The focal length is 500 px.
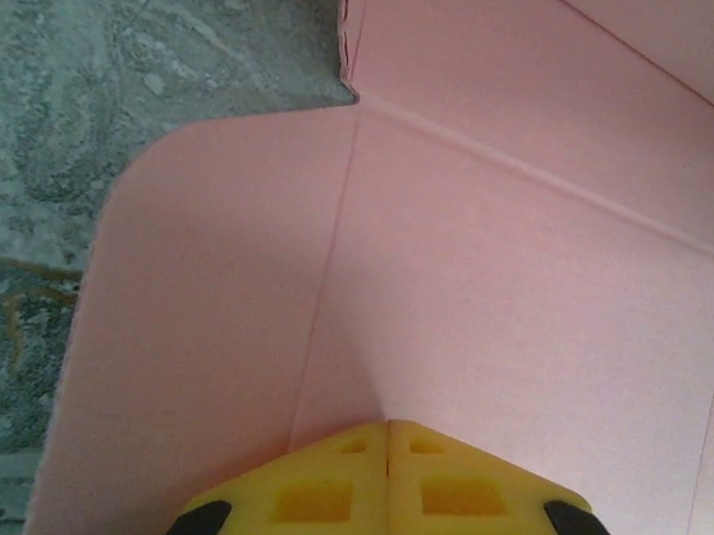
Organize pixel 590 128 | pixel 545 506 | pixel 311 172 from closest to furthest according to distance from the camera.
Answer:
pixel 545 506
pixel 311 172
pixel 590 128

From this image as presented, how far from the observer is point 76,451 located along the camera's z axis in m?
0.073

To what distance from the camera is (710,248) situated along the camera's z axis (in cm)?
13.8

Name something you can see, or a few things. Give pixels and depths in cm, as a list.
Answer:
- creased card (512, 251): 10.6 cm

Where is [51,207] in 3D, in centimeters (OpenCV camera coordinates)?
(-4.1, -0.8, 6.9)

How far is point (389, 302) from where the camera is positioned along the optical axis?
94 millimetres

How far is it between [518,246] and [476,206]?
1.4 cm

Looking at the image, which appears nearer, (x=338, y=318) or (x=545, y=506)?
(x=545, y=506)

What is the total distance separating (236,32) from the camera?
0.079 meters

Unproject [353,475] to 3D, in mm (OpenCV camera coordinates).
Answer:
(0, 29, 71)

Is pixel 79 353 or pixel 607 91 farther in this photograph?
pixel 607 91

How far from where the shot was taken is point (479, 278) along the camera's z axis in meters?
0.103

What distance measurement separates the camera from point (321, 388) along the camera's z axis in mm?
89

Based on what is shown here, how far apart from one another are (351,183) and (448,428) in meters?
0.053

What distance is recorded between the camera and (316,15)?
85mm

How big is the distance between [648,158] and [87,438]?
13.4 cm

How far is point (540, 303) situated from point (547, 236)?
0.015 metres

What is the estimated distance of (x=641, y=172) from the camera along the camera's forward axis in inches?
4.83
